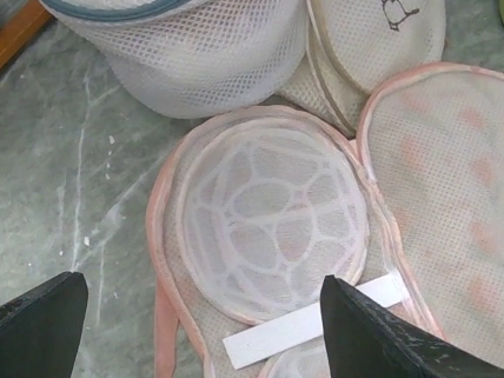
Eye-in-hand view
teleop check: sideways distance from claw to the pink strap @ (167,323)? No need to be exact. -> For the pink strap @ (167,323): 3 centimeters to the left.
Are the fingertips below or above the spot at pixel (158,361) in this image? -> The fingertips appear above the spot at pixel (158,361) in the image.
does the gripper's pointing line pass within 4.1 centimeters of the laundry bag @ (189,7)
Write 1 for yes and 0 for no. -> 1
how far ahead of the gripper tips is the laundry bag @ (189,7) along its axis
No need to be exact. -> 21 centimeters or so.
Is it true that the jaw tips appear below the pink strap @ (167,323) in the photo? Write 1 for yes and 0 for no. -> 0.
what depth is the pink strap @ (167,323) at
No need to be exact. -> Depth: 36 centimeters.
